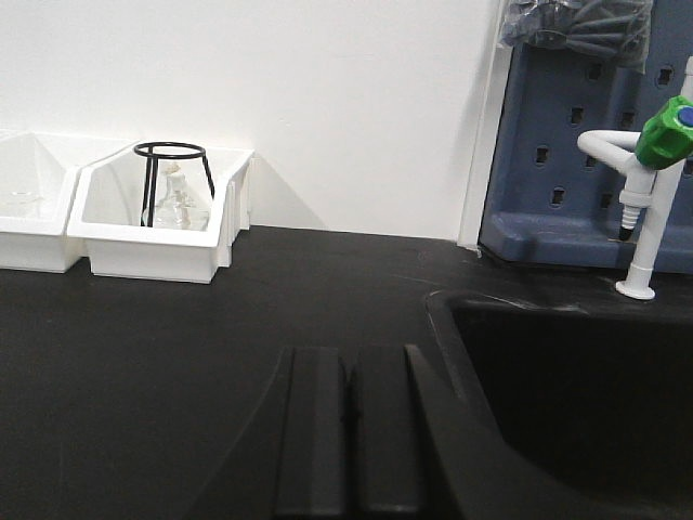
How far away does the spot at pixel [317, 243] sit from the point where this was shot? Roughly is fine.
around 739 millimetres

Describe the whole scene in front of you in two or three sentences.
I'm facing a dark countertop that is mostly clear, with a black sink basin on the right and a white tap with a green handle beside it. White open bins stand at the back left, one holding a black ring stand and a clear container, and a blue panel with slots is at the back right. My dark gripper fingers are visible at the bottom.

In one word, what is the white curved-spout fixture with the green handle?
Faucet

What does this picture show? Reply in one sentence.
It shows a black lab-style counter with a sink on the right, a white tap with a green handle, and white open bins against a white wall.

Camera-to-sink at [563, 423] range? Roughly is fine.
around 646 millimetres

